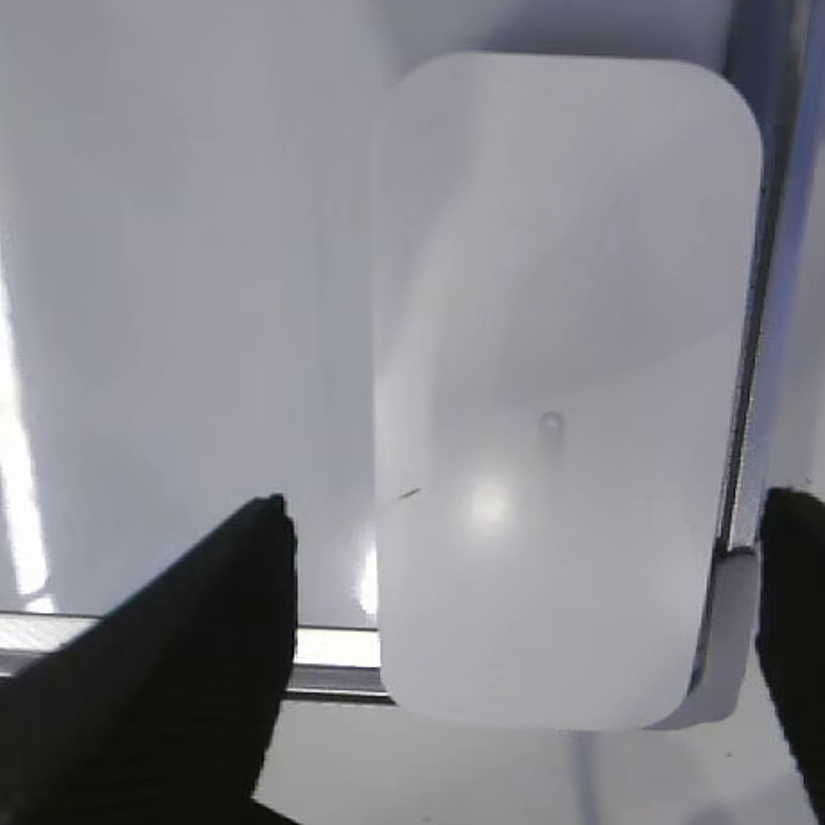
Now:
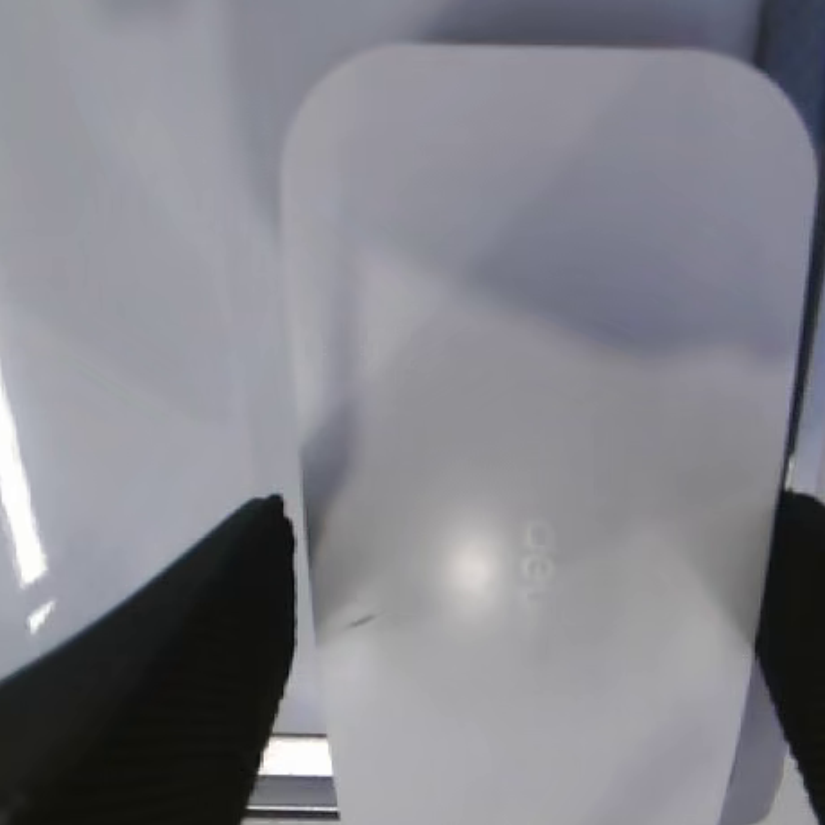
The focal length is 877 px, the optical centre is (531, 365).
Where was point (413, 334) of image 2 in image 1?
[460, 267]
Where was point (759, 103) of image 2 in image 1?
[716, 102]
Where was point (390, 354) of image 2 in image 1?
[442, 282]
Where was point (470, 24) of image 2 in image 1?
[507, 47]
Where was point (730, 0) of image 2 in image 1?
[703, 33]
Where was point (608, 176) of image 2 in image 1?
[607, 153]
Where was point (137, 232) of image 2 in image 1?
[244, 201]
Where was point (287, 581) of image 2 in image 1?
on the gripper
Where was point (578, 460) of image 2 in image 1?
[580, 368]
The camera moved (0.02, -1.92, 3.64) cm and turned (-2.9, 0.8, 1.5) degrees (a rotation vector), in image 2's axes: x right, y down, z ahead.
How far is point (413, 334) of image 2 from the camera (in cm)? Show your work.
In image 1: (460, 267)
Lens distortion: small
Corrected for the turn = (460, 267) rotated by (2.9, -0.8, -1.5) degrees = (444, 224)
Shift in y = 224 - 334 = -110 px
Pixels from centre = 224 - 365 = -141 px
Depth = (focal length · move down - pixels from centre · move ahead) / shift = (877 · (-1.92) - (-141) · 3.64) / (-110) = (-1683.84 - (-513.24)) / (-110) = -1170.6 / (-110) = 10.6 cm
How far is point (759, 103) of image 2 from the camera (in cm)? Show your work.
In image 1: (716, 102)
Lens distortion: small
Corrected for the turn = (716, 102) rotated by (2.9, -0.8, -1.5) degrees = (699, 49)
Shift in x = 699 - 759 = -60 px
Pixels from centre = 699 - 531 = 168 px
Depth = (focal length · move right - pixels from centre · move ahead) / shift = (877 · 0.02 - 168 · 3.64) / (-60) = (17.54 - 611.52) / (-60) = -593.98 / (-60) = 9.9 cm
